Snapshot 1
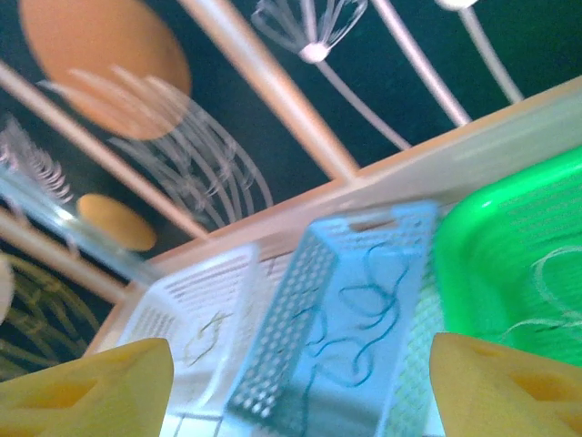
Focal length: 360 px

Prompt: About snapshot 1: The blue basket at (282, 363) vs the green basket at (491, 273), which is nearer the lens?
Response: The green basket

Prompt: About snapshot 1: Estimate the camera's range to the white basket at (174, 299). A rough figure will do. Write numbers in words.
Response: Seventy-six centimetres

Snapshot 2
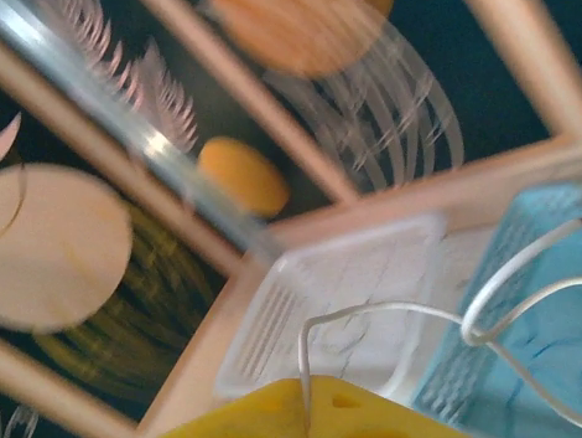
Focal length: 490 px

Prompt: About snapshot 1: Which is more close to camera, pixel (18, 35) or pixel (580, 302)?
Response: Pixel (580, 302)

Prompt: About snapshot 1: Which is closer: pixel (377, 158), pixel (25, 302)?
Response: Pixel (377, 158)

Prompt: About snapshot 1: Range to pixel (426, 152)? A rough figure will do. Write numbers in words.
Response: Forty-five centimetres

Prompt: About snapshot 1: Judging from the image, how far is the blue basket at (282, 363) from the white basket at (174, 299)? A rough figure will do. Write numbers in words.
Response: Thirty-six centimetres

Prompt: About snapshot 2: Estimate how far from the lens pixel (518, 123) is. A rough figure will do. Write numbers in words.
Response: Fifty-five centimetres

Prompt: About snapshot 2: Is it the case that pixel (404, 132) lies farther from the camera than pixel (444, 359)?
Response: Yes

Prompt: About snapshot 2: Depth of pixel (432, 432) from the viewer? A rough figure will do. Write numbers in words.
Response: Seven centimetres

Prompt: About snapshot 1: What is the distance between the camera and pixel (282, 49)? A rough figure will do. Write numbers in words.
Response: Forty centimetres

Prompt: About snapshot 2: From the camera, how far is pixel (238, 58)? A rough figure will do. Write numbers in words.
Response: Sixty-six centimetres

